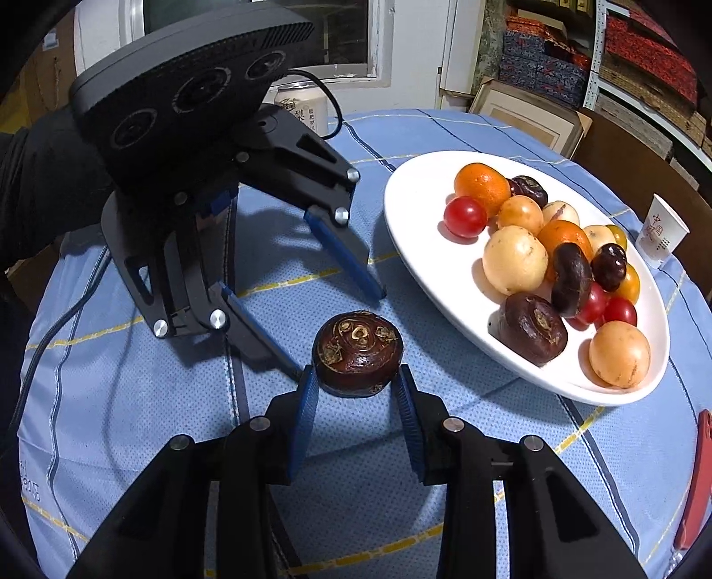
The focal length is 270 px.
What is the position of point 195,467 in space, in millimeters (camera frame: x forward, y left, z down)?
(57, 46, 46)

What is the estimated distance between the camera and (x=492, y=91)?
978 millimetres

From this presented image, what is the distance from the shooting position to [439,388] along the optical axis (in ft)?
0.426

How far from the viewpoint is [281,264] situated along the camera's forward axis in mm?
183

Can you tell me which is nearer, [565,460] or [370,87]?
[565,460]

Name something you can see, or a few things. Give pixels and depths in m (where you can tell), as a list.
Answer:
- white plate (414,232)
- dark brown round fruit (357,354): 0.116 m
- bench (134,401): 0.116 m

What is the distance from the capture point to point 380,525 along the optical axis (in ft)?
0.295

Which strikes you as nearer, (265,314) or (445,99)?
(265,314)

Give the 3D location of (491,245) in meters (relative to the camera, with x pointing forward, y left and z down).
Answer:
(0.146, -0.079, -0.035)

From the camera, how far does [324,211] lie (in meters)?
0.136

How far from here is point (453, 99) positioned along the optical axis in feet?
3.716

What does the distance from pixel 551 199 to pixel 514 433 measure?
241 millimetres

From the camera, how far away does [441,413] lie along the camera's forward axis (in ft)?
0.283

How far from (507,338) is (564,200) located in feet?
0.704

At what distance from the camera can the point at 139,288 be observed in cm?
9.9

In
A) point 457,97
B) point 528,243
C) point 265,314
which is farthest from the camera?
point 457,97

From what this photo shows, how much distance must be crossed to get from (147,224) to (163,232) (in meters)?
0.010

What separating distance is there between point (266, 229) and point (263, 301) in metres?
0.076
